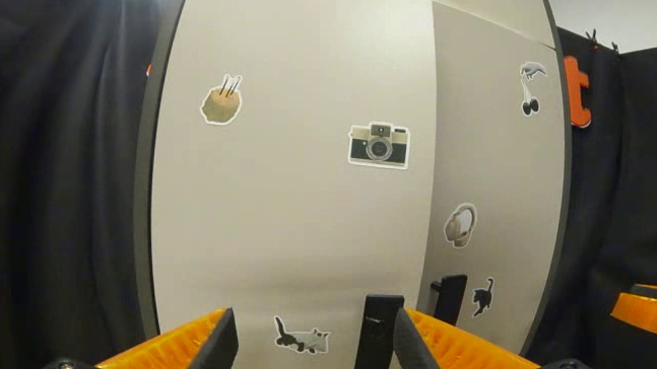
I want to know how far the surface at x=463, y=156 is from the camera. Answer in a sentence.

From the look of it, the surface at x=463, y=156 is 13.2 in from the camera.

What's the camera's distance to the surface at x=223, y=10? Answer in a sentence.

In camera coordinates, the surface at x=223, y=10 has a depth of 8.5 in.

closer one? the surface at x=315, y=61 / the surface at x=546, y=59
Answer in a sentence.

Weighing the surface at x=315, y=61 against the surface at x=546, y=59 for camera distance, the nearer is the surface at x=315, y=61.

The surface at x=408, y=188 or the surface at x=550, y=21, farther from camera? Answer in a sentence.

Between the surface at x=408, y=188 and the surface at x=550, y=21, the greater distance from the camera belongs to the surface at x=550, y=21.

